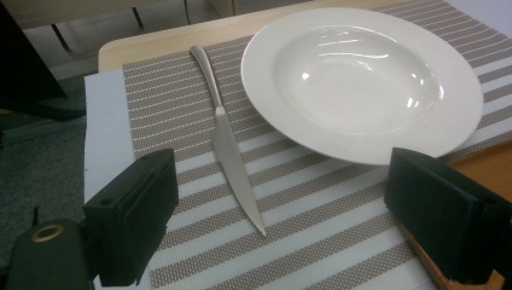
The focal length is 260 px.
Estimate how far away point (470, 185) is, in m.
0.070
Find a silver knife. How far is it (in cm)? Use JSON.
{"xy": [226, 137], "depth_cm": 23.4}
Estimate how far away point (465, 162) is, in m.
0.214
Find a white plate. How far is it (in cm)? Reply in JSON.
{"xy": [362, 77], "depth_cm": 27.2}
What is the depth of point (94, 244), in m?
0.062
